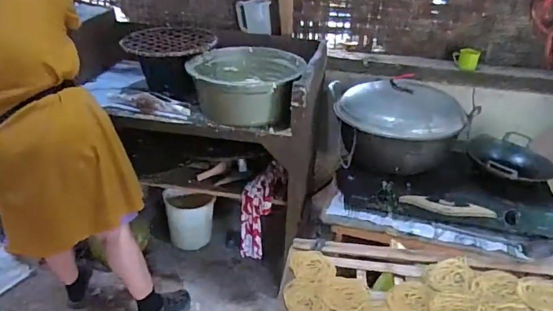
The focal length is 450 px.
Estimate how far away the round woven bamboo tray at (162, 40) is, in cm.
169.4
